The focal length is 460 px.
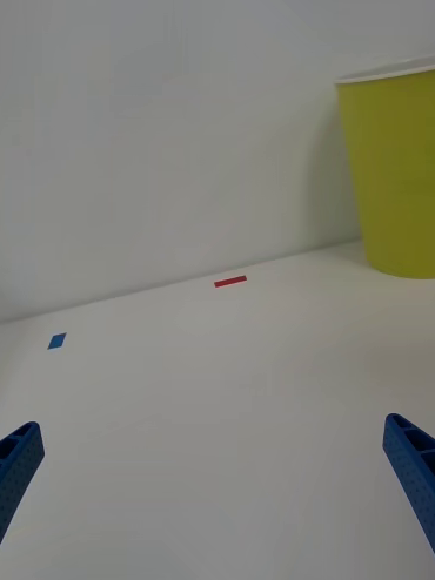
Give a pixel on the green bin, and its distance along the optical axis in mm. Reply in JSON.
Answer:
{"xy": [426, 175], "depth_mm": 487}

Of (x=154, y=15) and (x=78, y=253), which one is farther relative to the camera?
(x=78, y=253)

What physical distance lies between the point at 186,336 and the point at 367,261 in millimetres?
268

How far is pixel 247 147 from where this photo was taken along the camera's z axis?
62.7cm

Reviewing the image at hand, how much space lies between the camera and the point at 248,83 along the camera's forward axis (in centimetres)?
59.3

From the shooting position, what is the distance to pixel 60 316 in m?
0.686

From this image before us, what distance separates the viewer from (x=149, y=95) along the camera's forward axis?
0.587 metres

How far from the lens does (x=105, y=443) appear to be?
0.399m

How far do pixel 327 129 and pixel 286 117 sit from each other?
60mm

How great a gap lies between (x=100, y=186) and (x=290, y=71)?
11.42 inches

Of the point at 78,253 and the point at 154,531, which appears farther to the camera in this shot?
the point at 78,253

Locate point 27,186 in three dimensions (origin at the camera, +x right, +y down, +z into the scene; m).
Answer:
(-0.255, -0.139, 0.621)

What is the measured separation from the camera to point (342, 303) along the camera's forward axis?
0.536 meters

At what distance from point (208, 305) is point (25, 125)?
32.8cm

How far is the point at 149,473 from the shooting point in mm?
352

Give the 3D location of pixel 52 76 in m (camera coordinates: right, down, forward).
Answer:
(-0.202, -0.260, 0.567)

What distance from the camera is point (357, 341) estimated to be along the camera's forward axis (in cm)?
46.1

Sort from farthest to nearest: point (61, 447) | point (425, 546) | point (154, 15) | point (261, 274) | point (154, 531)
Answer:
point (261, 274), point (154, 15), point (61, 447), point (154, 531), point (425, 546)
